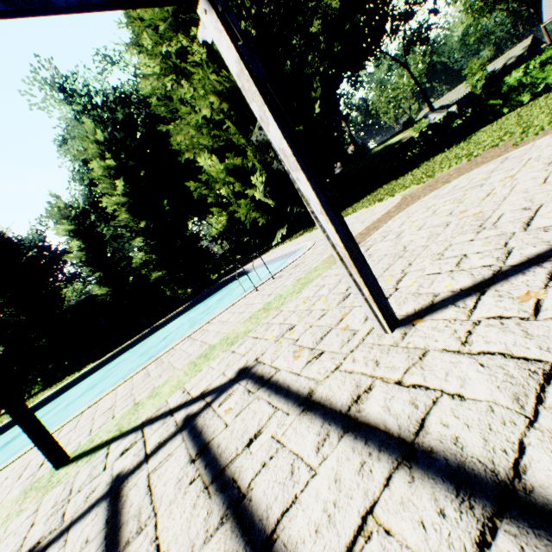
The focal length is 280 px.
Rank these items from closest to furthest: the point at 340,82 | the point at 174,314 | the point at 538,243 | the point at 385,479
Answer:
the point at 385,479 → the point at 538,243 → the point at 174,314 → the point at 340,82

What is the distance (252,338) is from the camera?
4.43 metres

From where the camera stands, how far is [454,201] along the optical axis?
5.22 meters

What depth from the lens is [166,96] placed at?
69.3ft

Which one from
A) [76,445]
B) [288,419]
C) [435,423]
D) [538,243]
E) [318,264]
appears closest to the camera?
[435,423]

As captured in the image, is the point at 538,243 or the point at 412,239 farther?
the point at 412,239

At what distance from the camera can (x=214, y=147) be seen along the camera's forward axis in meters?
20.5

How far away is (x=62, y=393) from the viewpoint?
13.9m

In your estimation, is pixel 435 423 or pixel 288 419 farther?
pixel 288 419

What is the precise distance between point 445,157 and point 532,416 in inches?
562

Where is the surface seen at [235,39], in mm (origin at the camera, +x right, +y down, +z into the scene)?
(-306, -1771, 2064)

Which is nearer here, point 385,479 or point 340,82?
point 385,479

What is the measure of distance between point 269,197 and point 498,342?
61.7 feet

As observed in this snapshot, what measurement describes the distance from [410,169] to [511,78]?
6.25 m

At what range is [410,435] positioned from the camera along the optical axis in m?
1.50

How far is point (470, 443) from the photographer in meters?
1.30

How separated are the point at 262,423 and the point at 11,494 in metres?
4.52

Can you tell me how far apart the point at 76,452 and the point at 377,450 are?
471 centimetres

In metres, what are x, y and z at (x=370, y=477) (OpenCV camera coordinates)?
(0.48, 1.03, 1.41)

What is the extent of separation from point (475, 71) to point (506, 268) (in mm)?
41975

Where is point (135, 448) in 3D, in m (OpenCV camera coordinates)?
(-1.61, 1.97, 3.16)

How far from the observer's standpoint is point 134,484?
2510 mm

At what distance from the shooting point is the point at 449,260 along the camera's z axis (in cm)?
312
